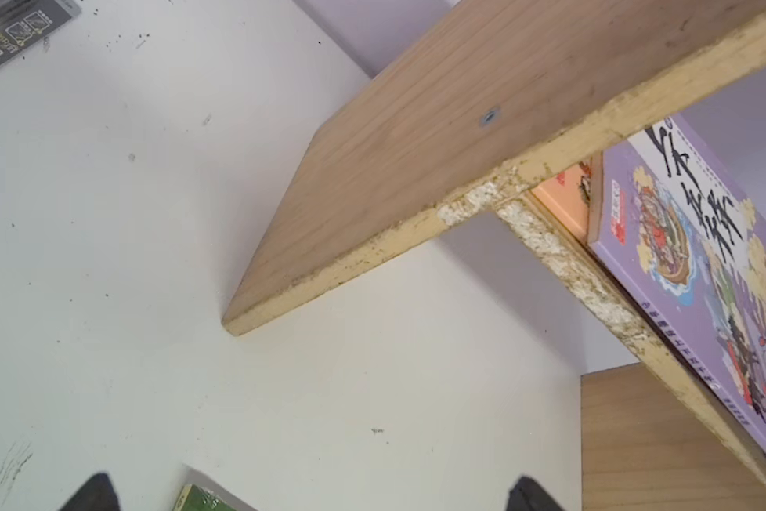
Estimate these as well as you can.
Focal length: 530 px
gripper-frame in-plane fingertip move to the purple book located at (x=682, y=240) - 0.177 m to the right and 0.043 m down
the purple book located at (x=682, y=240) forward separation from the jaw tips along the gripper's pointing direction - 0.154 m
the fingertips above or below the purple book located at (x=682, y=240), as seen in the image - below
